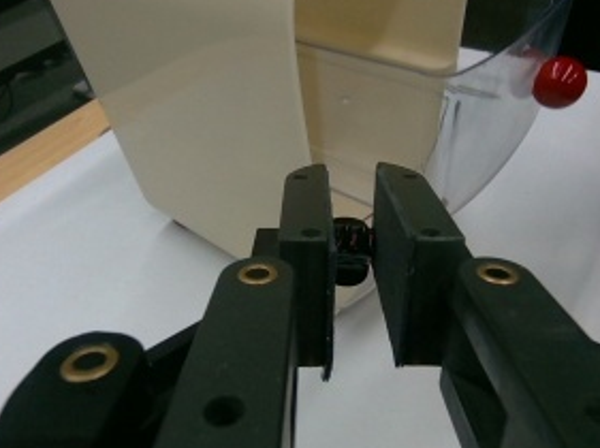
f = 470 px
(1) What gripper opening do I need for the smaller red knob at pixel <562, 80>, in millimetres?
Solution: The smaller red knob at pixel <562, 80> has a width of 16 millimetres.
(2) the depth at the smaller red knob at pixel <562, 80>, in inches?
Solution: The camera is separated from the smaller red knob at pixel <562, 80> by 6.0 inches.
